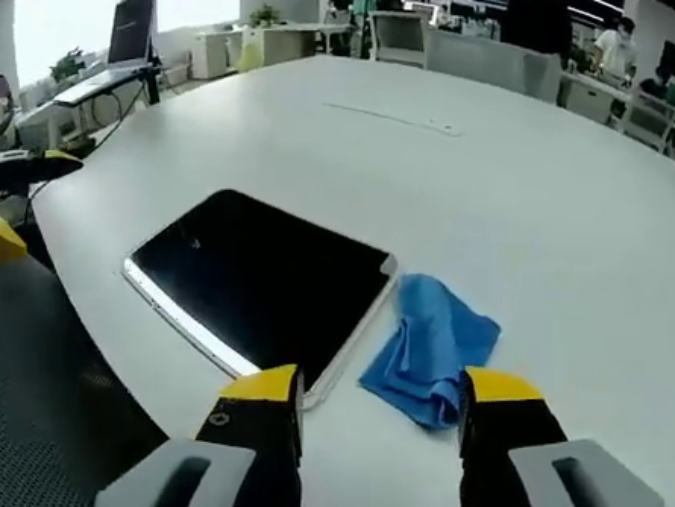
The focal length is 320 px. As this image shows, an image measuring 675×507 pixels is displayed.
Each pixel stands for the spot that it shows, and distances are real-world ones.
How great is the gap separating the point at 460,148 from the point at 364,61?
82.7cm

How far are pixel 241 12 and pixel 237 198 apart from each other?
575.8 centimetres

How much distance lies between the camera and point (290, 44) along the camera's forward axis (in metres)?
3.595

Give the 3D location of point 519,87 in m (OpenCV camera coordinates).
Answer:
(0.761, -0.695, 1.060)

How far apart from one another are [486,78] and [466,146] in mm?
922

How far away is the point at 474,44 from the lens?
1036 millimetres

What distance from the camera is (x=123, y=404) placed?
0.574 feet

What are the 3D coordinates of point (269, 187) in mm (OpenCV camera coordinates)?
(-82, -78, 373)

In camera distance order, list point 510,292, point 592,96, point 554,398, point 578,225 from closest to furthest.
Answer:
point 554,398
point 510,292
point 578,225
point 592,96

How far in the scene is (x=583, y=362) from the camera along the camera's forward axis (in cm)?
19.4

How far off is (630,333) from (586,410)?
0.111m

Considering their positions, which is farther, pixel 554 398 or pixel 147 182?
pixel 147 182

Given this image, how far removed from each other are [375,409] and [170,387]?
0.141 metres

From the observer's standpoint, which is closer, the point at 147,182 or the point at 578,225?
the point at 578,225

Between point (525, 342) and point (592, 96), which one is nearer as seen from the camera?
point (525, 342)

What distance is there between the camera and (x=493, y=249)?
0.295m

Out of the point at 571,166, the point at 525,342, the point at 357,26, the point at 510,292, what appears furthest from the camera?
the point at 357,26

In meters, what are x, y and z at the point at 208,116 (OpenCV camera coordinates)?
(-0.278, -0.282, 0.594)

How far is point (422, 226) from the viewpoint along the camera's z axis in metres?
0.320

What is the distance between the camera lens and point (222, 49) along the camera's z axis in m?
3.831

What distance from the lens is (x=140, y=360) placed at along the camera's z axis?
0.666 ft

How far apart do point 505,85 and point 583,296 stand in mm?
1224

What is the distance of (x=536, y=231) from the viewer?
0.318m
